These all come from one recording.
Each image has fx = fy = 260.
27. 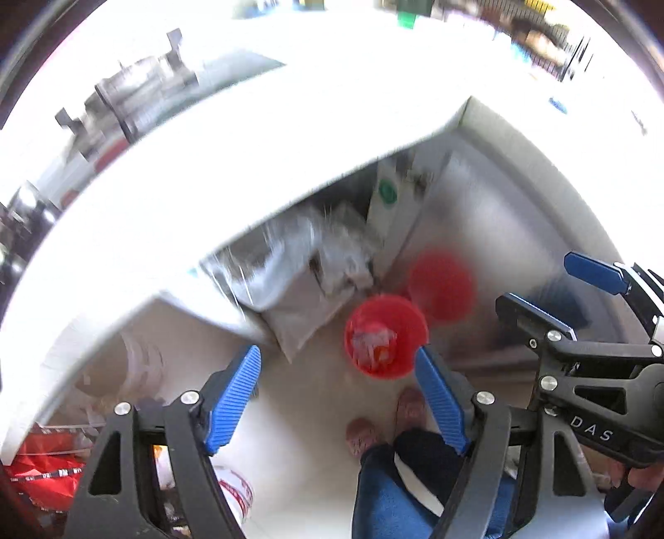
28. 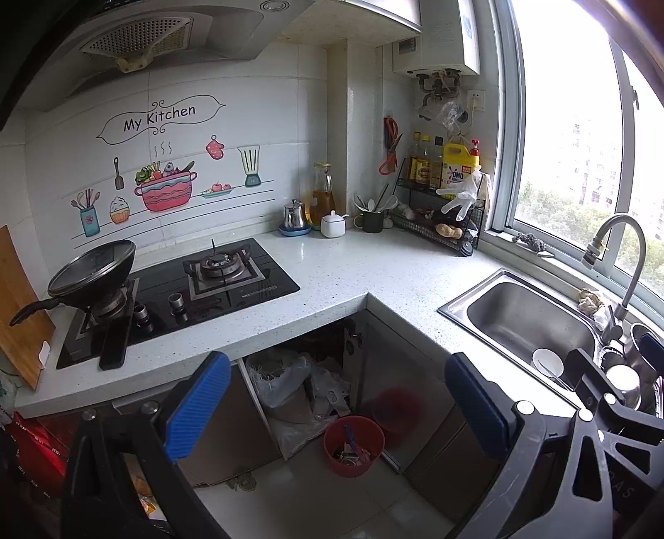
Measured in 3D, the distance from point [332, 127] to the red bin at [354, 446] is 130.0 cm.
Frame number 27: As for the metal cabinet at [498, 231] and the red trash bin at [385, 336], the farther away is the red trash bin.
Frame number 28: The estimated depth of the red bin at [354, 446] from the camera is 85.2 cm.
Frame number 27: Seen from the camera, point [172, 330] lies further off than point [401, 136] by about 64.1 cm.
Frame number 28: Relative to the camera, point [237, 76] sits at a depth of 65.3 cm.
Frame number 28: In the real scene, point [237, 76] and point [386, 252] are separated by 85.5 cm, point to point.
